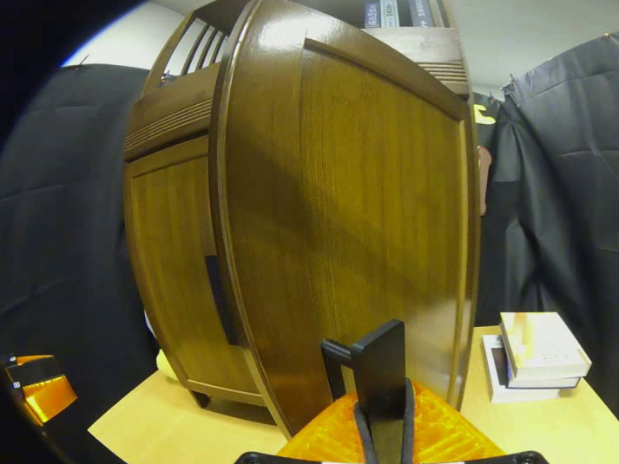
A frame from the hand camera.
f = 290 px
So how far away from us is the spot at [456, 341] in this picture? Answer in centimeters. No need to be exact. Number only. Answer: 29
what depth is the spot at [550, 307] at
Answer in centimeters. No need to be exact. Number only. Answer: 78
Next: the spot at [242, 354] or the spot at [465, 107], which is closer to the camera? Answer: spot at [465, 107]
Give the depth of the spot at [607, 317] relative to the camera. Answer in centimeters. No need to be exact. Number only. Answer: 44
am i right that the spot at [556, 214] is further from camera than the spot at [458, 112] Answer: Yes.
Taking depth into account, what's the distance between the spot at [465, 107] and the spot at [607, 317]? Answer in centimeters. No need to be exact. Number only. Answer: 89
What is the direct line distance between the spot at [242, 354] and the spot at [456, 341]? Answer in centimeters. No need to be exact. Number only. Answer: 33
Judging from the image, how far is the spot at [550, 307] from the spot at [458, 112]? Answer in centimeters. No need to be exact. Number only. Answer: 109
